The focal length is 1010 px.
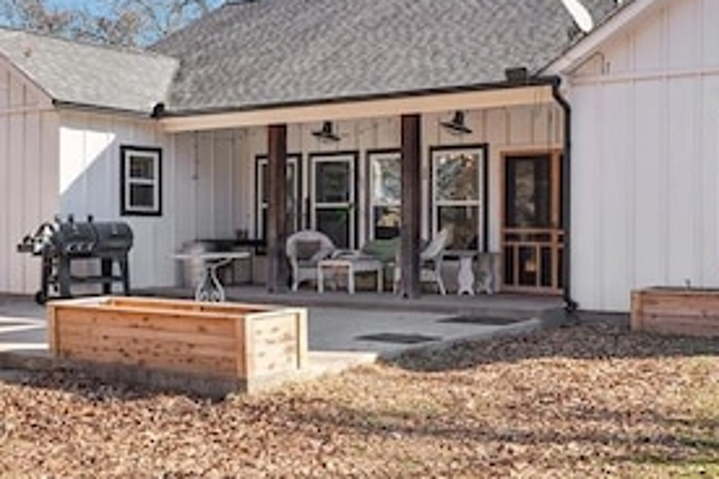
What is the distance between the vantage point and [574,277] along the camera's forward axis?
11499 millimetres

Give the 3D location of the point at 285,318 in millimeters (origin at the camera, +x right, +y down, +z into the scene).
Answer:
(-570, 621, 8352)

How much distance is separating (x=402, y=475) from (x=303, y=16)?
45.5ft

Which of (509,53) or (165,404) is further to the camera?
(509,53)

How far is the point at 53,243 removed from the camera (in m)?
13.7

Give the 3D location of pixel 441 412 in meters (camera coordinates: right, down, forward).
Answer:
(0.59, 1.20, 7.22)

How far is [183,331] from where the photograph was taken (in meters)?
8.47

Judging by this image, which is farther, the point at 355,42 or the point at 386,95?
the point at 355,42

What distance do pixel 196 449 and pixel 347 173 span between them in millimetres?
10236

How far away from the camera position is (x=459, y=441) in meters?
6.37

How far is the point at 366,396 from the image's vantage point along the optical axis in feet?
25.7

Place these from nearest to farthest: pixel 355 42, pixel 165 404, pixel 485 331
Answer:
pixel 165 404
pixel 485 331
pixel 355 42

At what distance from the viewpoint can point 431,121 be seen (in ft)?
50.1

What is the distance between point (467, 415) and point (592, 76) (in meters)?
5.46

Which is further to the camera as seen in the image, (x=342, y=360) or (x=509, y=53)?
(x=509, y=53)

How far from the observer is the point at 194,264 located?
16.0 metres

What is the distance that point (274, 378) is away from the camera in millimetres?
8178

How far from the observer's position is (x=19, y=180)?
15.9 m

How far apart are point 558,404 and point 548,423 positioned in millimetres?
557

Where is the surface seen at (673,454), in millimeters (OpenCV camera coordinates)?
(1806, 1233, 5763)

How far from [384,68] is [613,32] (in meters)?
4.47

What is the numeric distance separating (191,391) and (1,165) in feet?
30.3

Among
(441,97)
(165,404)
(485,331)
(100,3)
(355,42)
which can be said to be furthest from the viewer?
(100,3)
